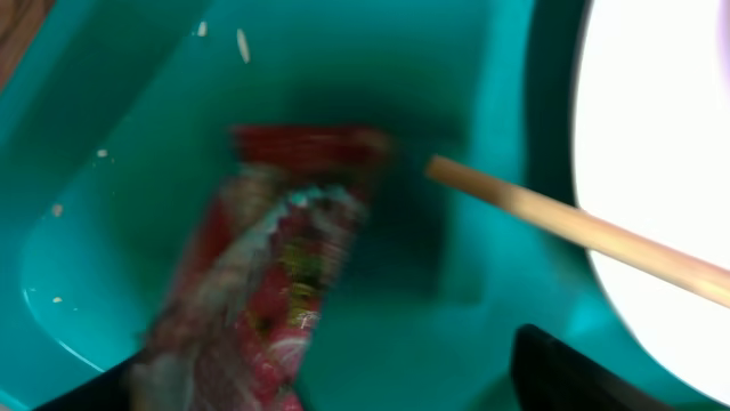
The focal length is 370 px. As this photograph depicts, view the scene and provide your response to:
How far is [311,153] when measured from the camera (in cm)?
8.6

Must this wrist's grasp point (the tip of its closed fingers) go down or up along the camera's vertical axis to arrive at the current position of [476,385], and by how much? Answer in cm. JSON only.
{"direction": "down", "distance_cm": 2.5}

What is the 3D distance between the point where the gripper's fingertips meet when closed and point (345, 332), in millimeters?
22

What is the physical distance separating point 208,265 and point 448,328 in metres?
0.073

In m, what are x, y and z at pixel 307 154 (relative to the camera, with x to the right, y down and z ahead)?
(-0.014, -0.012, 0.085)

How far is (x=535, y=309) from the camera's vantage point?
0.109 metres

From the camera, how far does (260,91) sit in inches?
3.44

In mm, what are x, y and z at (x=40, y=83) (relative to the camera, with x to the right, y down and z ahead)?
(-70, -26, 78)

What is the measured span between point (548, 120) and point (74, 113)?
11.2 cm

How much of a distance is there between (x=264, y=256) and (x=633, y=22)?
0.280ft

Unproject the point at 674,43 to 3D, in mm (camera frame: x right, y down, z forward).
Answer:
(60, -32, 71)

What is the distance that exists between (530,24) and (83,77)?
9.8 cm

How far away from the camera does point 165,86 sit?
88 mm

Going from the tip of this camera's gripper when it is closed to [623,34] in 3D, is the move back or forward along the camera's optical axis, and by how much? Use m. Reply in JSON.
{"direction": "back", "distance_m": 0.028}

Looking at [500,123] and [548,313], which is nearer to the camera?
[500,123]

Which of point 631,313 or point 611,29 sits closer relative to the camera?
point 611,29

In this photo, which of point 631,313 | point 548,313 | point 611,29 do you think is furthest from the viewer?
point 548,313

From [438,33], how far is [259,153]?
49 mm

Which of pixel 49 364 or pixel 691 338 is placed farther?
pixel 49 364

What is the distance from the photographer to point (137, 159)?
0.096 meters

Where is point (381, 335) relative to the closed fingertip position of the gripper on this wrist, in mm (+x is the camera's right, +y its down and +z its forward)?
(6, 6, 20)

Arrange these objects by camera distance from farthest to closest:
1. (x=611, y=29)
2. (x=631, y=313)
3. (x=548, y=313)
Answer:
(x=548, y=313), (x=631, y=313), (x=611, y=29)

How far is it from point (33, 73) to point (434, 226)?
9.6cm

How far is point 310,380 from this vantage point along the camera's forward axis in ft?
0.410

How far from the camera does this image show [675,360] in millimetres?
91

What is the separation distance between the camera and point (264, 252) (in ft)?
0.266

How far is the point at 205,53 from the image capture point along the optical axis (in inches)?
3.33
